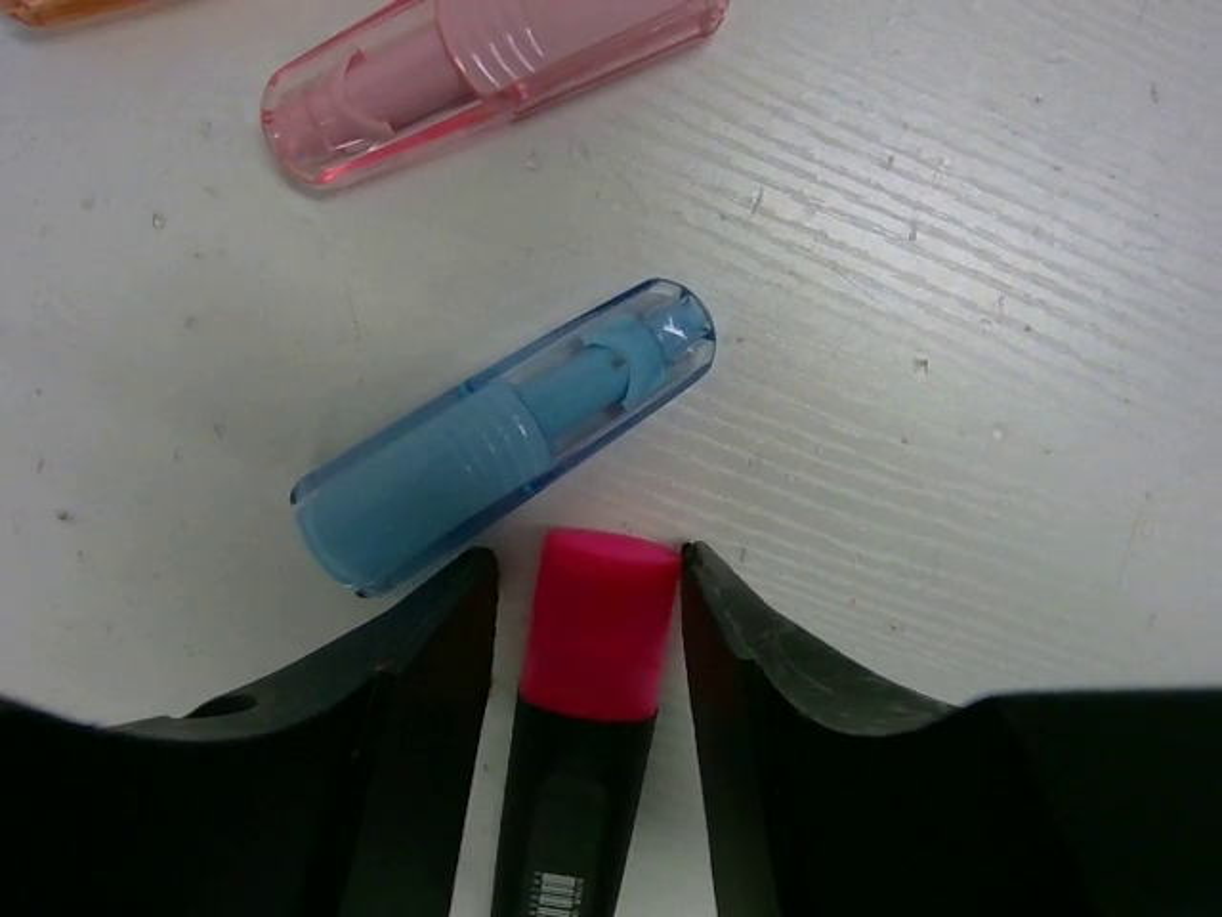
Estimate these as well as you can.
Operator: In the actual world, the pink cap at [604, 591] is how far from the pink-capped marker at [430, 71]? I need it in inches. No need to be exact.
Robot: 4 in
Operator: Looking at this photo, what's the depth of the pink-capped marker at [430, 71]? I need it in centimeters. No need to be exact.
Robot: 13 cm
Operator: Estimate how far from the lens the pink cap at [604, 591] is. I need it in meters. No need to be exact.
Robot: 0.14 m
